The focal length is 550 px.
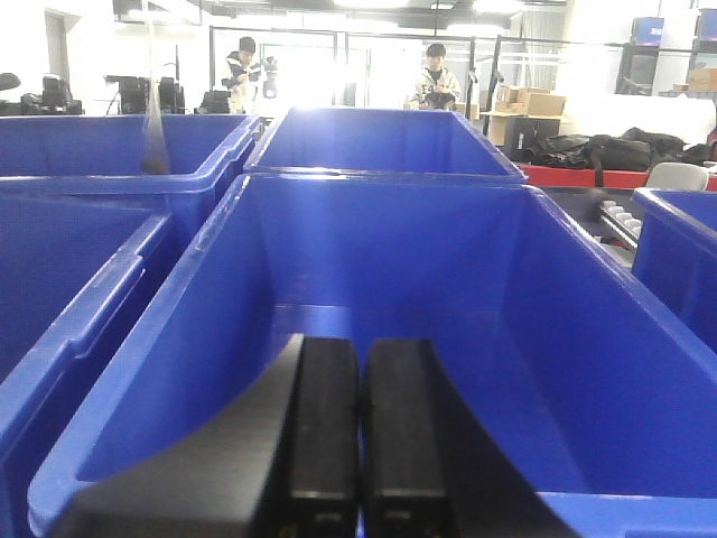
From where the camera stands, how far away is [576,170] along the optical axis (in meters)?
2.359

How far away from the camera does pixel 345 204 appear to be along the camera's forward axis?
629 mm

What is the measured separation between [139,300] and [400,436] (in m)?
0.387

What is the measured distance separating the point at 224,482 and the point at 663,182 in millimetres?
2476

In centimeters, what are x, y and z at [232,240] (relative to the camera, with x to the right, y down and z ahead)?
(-10.5, -0.4, 51.8)

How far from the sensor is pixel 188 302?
15.30 inches

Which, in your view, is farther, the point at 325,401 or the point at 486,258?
the point at 486,258

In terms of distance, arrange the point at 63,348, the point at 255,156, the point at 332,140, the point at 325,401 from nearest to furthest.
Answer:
the point at 325,401
the point at 63,348
the point at 255,156
the point at 332,140

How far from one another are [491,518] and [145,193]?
20.61 inches

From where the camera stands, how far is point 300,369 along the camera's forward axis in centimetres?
10.4

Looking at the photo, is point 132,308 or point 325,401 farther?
point 132,308

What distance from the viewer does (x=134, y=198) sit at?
0.538 m

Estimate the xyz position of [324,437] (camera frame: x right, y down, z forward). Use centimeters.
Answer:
(-0.3, 3.0, 8.7)

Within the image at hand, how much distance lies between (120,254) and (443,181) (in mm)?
359

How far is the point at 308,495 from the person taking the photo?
2.98 inches

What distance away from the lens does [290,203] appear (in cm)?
62.7

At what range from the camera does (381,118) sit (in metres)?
1.046

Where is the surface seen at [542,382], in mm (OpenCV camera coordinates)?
(192, 134, 539)

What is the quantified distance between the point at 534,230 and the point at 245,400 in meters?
0.548

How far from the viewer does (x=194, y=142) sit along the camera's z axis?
2.770 ft

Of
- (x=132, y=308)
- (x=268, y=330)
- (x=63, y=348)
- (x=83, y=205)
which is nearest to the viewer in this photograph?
(x=63, y=348)

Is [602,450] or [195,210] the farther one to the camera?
[195,210]
